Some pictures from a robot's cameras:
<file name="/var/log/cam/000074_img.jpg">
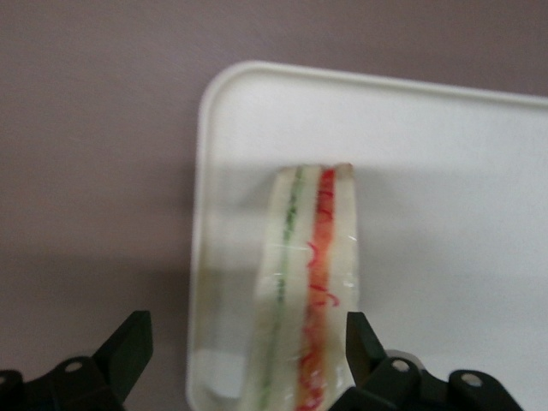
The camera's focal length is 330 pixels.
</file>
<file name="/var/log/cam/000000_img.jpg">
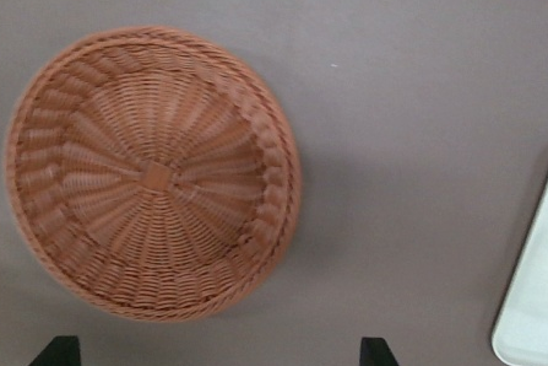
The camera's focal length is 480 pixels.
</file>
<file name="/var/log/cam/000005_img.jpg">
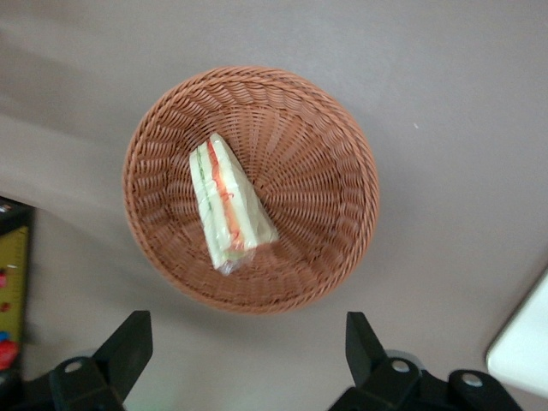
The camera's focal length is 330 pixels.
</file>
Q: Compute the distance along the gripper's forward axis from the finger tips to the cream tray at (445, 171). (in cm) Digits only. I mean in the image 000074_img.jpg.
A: 6.8
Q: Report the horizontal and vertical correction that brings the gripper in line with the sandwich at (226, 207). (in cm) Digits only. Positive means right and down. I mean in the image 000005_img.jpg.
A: (-3.6, -2.6)
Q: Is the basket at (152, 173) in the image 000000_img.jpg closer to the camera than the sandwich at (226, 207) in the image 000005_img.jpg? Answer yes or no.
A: No
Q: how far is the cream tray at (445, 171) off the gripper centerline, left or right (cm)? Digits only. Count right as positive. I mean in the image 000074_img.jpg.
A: +12.5
